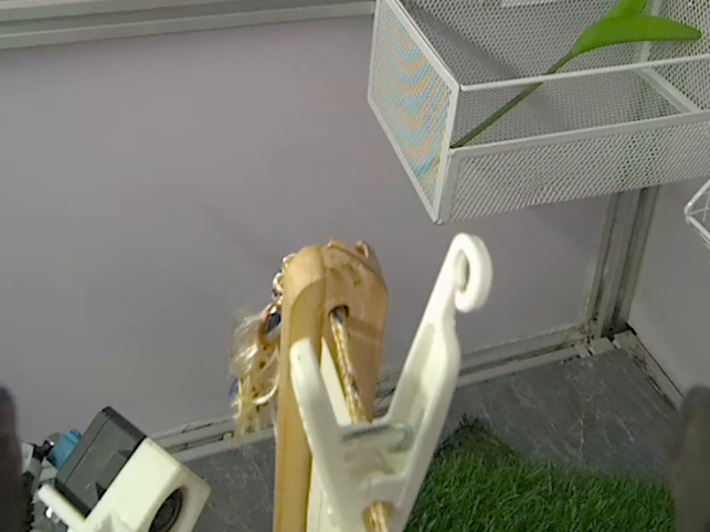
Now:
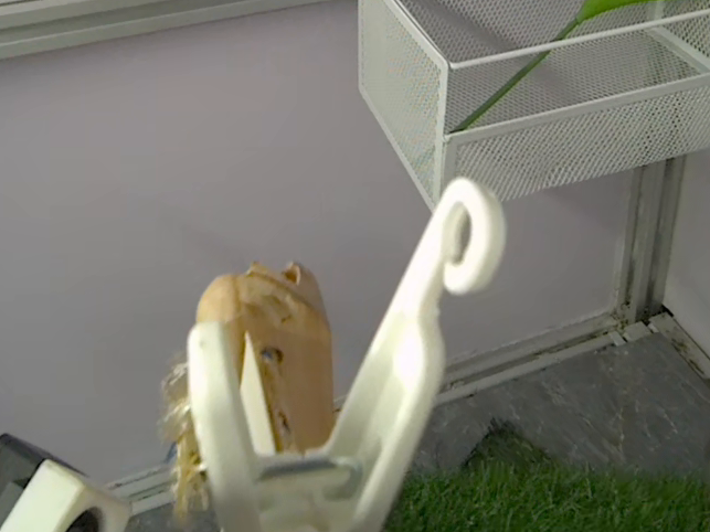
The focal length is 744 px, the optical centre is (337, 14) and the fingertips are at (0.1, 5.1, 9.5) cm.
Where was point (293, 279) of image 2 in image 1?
[362, 253]
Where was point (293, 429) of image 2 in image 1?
[357, 388]
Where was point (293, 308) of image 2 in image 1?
[363, 274]
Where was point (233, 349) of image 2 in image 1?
[317, 311]
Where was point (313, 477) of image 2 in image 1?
[378, 438]
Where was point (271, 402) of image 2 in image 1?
[341, 364]
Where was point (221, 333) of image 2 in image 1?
[308, 296]
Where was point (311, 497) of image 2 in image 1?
[378, 451]
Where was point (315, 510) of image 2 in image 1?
[381, 460]
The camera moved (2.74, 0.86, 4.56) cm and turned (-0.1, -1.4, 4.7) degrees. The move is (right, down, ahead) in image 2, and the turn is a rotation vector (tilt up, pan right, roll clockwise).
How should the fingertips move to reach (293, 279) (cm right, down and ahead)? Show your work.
Match in image 1: (362, 253)
Lens distortion: small
Corrected for the turn = (362, 253) rotated by (0.1, 1.4, -4.7) degrees = (400, 248)
Shift in x = 400 - 293 = 107 px
Pixels from centre = 400 - 337 = 63 px
Depth = (focal length * move right - pixels from centre * move ahead) / shift = (744 * 2.74 - 63 * 4.56) / 107 = (2038.56 - 287.28) / 107 = 1751.28 / 107 = 16.4 cm
Right of the camera: about -1.0 cm
Down from the camera: about 5.5 cm
Offset = (right, down, depth) - fingertips = (-1.0, 5.5, 16.4) - (0.1, 5.1, 9.5) = (-1.1, 0.4, 6.9) cm
Would closing now pinch that exact spot? no
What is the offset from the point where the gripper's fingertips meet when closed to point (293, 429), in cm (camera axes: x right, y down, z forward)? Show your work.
Match in image 1: (357, 388)
Lens distortion: small
Corrected for the turn = (357, 388) rotated by (0.1, 1.4, -4.7) degrees = (406, 383)
Shift in x = 406 - 293 = 113 px
Pixels from centre = 406 - 337 = 69 px
Depth = (focal length * move right - pixels from centre * move ahead) / shift = (744 * 2.74 - 69 * 4.56) / 113 = (2038.56 - 314.64) / 113 = 1723.92 / 113 = 15.3 cm
Right of the camera: about -0.9 cm
Down from the camera: about 8.0 cm
Offset = (right, down, depth) - fingertips = (-0.9, 8.0, 15.3) - (0.1, 5.1, 9.5) = (-1.0, 2.9, 5.8) cm
Would closing now pinch that exact spot? no
